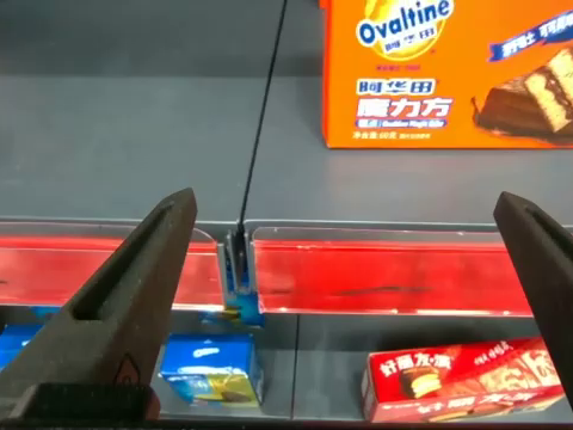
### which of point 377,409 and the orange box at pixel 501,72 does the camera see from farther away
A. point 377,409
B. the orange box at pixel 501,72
A

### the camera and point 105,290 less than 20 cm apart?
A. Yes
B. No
A

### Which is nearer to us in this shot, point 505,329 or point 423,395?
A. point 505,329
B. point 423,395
B

